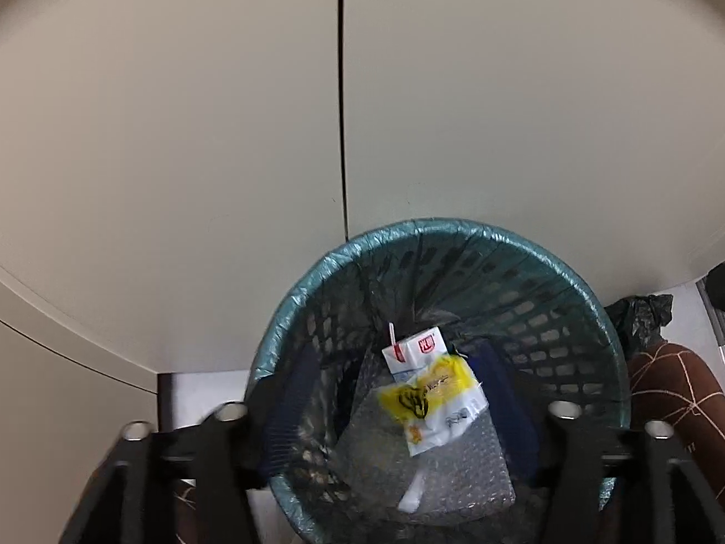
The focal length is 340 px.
Input: Please check if the milk carton's width goes beyond 4 inches. Yes or no?
Output: no
Input: how long the milk carton in real life
(Unit: inches)
Output: 2.8 inches
Input: how far apart the yellow-and-white wrapper @ (432, 399) and the milk carton @ (415, 350)
(Unit: inches)
Output: 2.4 inches
